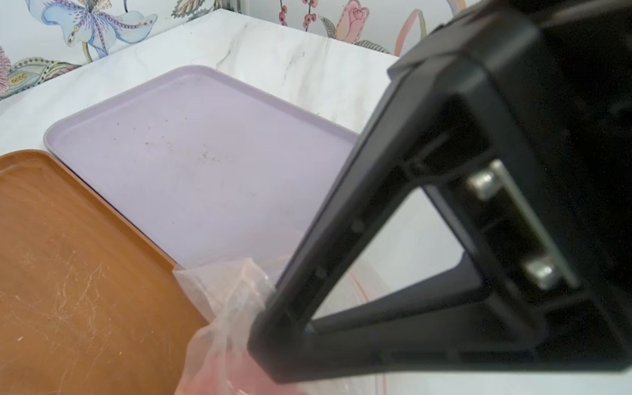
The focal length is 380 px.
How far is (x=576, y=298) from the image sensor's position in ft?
0.26

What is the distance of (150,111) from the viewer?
42.1 centimetres

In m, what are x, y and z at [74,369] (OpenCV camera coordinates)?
(-0.146, 0.097, 0.208)

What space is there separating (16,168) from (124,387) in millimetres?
254

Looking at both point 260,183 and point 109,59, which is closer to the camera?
point 260,183

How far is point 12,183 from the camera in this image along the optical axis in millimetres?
316

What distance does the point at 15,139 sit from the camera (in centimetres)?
37.2

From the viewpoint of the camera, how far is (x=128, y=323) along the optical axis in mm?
234

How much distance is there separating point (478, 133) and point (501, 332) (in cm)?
4.2

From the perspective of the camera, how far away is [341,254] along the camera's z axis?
0.09m

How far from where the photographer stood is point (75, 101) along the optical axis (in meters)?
0.43

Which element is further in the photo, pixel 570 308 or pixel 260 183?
pixel 260 183

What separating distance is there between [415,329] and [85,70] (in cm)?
55.4

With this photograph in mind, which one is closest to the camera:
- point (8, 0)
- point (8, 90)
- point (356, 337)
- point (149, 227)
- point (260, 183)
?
point (356, 337)

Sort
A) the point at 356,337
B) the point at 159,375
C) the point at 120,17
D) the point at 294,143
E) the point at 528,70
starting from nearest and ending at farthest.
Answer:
the point at 528,70, the point at 356,337, the point at 159,375, the point at 294,143, the point at 120,17

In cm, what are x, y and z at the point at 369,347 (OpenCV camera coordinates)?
(1.3, 3.6, 9.9)

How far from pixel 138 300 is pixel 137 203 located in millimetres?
96

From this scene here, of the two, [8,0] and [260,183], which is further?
[8,0]

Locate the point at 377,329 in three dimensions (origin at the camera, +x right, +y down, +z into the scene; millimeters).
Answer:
(15, 32, 102)

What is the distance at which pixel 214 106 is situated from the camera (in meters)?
0.44

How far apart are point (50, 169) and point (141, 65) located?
0.23 metres

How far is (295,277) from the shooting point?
9.3 centimetres

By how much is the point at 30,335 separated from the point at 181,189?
15.6 cm
